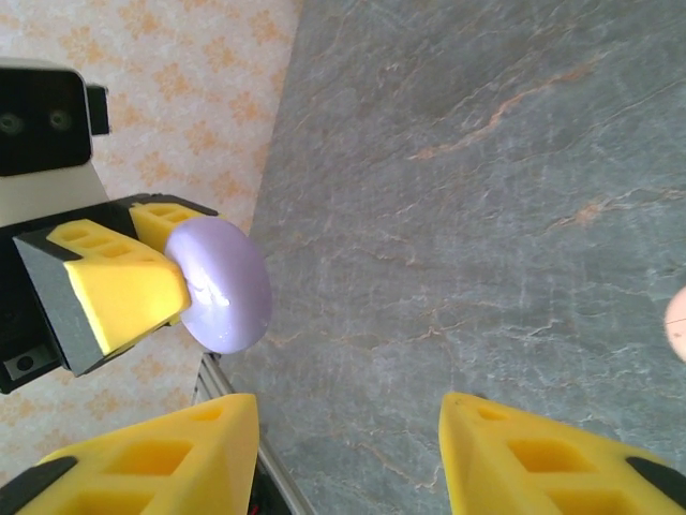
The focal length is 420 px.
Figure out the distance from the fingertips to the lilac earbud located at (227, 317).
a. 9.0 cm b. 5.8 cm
b
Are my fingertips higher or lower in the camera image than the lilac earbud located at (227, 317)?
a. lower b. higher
a
